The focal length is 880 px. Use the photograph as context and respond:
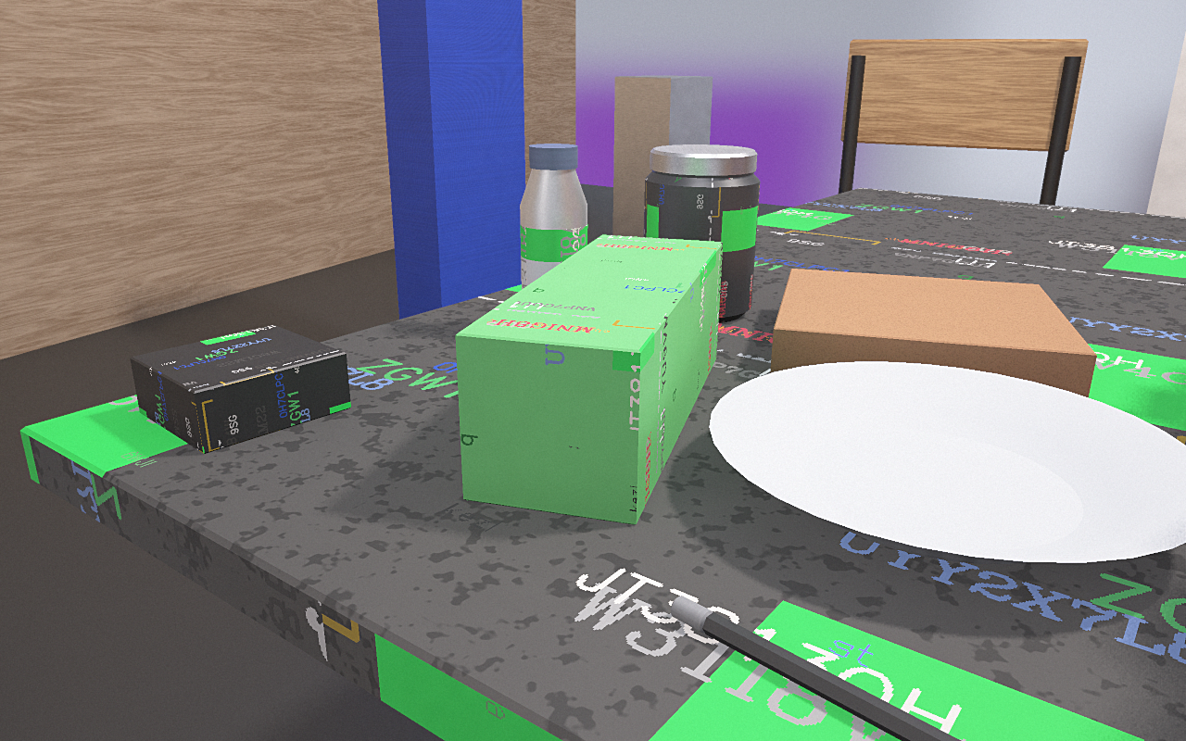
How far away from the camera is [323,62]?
340.3 centimetres

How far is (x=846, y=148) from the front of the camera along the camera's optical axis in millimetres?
1806

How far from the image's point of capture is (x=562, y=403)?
13.09 inches

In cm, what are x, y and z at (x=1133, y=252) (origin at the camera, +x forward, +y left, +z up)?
(83.4, -51.1, 11.2)

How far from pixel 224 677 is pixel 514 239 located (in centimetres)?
111.1

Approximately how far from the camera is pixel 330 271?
3.519m

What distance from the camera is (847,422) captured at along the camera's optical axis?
0.422 m

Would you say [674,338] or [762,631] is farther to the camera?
[674,338]

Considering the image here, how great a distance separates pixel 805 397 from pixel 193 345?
31.0cm

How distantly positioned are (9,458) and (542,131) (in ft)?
11.701

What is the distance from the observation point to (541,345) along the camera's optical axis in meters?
0.327

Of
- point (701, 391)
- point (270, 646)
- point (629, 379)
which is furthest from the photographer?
point (270, 646)

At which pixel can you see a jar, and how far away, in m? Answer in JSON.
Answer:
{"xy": [708, 209], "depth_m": 0.568}

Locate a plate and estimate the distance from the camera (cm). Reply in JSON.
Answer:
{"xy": [958, 462], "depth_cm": 38.7}

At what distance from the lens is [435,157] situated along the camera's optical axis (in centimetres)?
175.9

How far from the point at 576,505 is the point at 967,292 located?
34.4cm

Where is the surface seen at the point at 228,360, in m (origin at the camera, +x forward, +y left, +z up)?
(0.429, 0.177, 0.005)

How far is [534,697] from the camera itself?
9.82 inches

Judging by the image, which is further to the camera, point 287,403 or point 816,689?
point 287,403
